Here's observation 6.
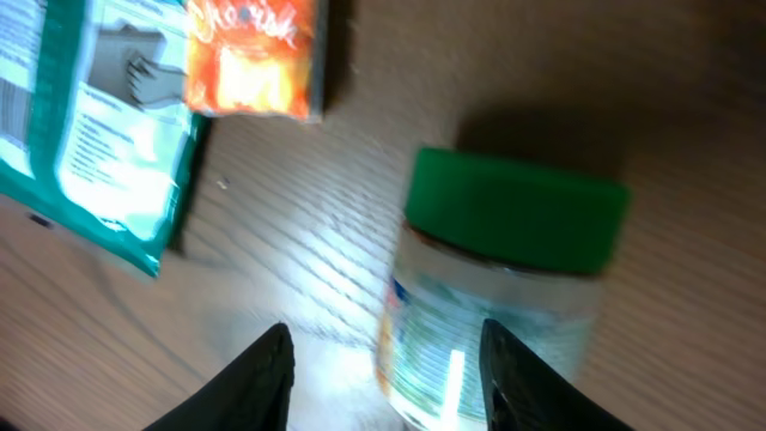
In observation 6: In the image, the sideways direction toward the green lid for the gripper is right.
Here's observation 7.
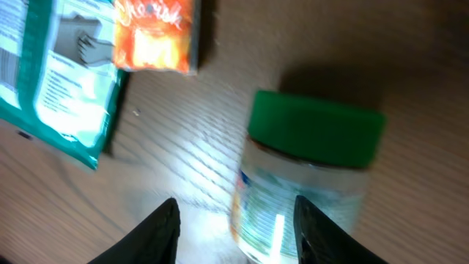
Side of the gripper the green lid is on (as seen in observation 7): right
